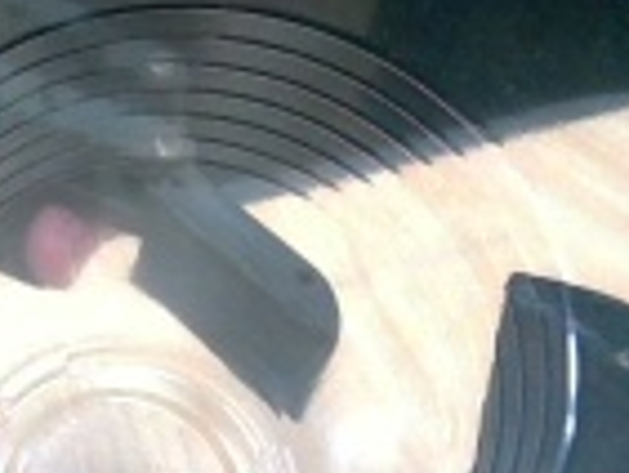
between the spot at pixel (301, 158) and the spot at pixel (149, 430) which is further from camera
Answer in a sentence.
Between the spot at pixel (149, 430) and the spot at pixel (301, 158), the one that lies farther from the camera is the spot at pixel (149, 430).
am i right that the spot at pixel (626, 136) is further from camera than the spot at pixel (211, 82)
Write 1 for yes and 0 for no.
0
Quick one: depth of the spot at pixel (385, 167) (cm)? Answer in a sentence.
The spot at pixel (385, 167) sits 13.7 centimeters from the camera.
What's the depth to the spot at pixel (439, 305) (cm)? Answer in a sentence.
The depth at the spot at pixel (439, 305) is 13.4 centimeters.
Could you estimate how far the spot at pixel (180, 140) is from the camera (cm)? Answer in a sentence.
The distance between the camera and the spot at pixel (180, 140) comes out to 13.9 centimeters.
